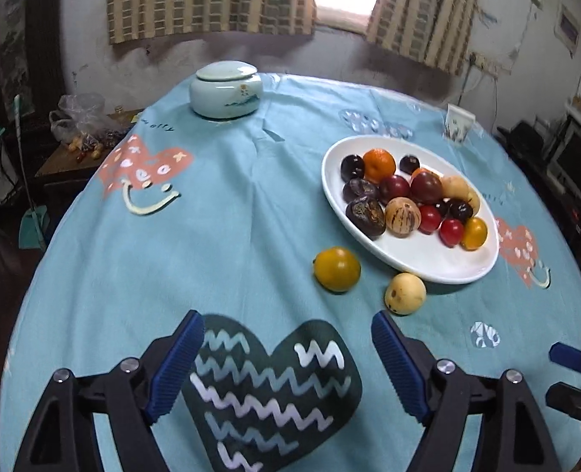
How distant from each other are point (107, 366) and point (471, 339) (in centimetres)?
34.3

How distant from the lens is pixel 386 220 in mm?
272

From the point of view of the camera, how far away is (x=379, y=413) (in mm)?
162

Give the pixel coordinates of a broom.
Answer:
(33,230)

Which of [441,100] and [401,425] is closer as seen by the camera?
[401,425]

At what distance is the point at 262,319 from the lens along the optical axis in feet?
0.677

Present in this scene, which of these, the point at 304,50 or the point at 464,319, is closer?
the point at 464,319

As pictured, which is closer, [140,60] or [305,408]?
[305,408]

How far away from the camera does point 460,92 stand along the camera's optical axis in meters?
0.939

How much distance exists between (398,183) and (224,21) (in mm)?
925

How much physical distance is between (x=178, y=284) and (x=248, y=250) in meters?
0.074

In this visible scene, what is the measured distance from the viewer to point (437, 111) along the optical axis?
595 millimetres

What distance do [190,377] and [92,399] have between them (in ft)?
0.408

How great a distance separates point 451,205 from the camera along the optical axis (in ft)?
0.931

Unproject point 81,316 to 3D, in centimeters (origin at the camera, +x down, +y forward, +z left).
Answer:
(7.1, 17.2, 18.8)

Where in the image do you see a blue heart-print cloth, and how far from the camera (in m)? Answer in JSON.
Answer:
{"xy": [218, 237], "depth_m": 0.252}

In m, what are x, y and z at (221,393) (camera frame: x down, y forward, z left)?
(0.115, 0.162, 0.050)

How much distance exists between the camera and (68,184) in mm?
764

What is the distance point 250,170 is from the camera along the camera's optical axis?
32.3 centimetres
